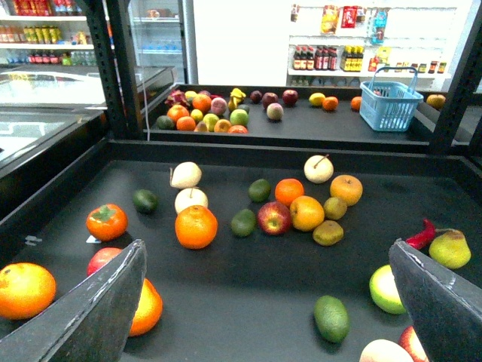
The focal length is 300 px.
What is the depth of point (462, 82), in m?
0.894
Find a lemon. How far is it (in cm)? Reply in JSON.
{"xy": [317, 98], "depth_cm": 178.1}
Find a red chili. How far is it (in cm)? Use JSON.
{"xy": [422, 239], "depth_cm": 69.2}
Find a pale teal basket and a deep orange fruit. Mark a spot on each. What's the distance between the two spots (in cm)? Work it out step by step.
Pale teal basket: pixel (388, 102), depth ≈ 135.9 cm
Deep orange fruit: pixel (288, 188), depth ≈ 82.2 cm
Difference in the image plane ≈ 66.8 cm
Depth difference = 135.9 - 82.2 = 53.7 cm
Straight-line distance = √(difference in the image plane² + depth difference²) = √(66.8² + 53.7²) = 85.7 cm
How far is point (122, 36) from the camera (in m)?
0.942
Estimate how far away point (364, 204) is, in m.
0.854
